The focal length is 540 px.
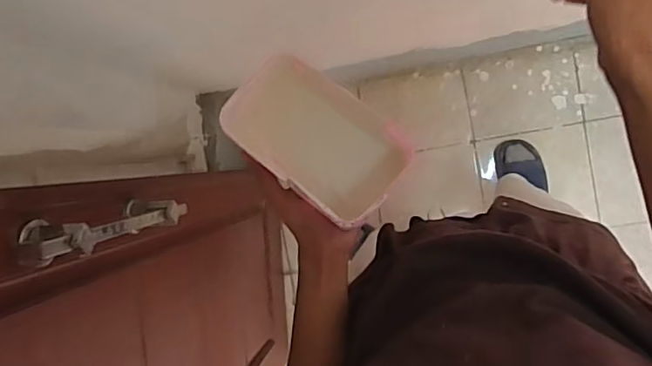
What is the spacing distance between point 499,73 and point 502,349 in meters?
1.243

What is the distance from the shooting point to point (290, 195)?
56.0 cm

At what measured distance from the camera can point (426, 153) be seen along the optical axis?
1.603 meters

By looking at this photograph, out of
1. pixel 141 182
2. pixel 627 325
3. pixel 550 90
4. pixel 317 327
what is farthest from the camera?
pixel 550 90

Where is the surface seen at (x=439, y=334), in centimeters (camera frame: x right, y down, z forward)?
(9.1, 12.1, 43.3)

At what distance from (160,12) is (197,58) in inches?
5.20

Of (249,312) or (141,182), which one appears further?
(249,312)

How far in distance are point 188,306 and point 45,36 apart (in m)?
0.501

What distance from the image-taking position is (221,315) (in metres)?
1.124

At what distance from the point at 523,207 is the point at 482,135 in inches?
38.58

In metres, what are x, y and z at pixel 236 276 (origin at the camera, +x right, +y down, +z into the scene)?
(-0.205, 0.215, 1.242)

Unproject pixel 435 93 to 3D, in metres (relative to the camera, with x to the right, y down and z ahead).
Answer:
(0.314, -0.257, 1.558)

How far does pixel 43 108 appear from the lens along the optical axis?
807 millimetres

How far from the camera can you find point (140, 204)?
0.759 m

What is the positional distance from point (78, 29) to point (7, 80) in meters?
0.182

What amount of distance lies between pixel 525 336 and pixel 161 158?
0.843 metres

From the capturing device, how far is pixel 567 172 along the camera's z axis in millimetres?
1506

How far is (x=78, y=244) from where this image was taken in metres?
0.546

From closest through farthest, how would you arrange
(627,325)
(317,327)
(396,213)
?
1. (627,325)
2. (317,327)
3. (396,213)

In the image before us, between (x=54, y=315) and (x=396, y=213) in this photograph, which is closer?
(x=54, y=315)

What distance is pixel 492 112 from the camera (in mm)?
1532

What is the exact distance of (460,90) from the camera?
1.534 meters
